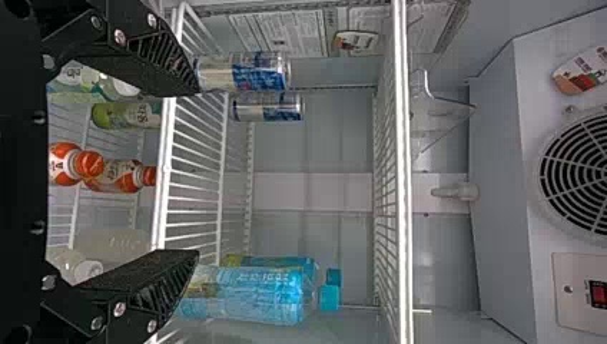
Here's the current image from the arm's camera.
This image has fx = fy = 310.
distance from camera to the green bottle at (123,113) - 59 cm
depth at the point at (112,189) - 58 cm
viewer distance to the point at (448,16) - 44 cm
